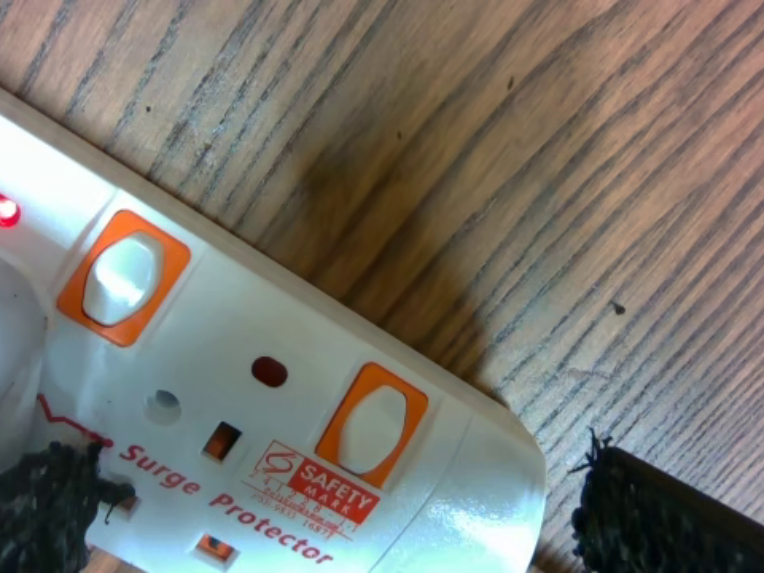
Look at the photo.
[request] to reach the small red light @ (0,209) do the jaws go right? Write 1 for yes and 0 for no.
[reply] 0
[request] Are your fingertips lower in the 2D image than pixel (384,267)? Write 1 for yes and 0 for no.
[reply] 1
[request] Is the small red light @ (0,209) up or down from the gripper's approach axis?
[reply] up
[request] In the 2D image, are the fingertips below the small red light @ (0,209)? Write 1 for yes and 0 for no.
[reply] 1
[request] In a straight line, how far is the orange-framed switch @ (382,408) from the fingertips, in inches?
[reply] 0.6 in
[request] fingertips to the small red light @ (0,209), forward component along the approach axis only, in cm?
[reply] 1.5 cm
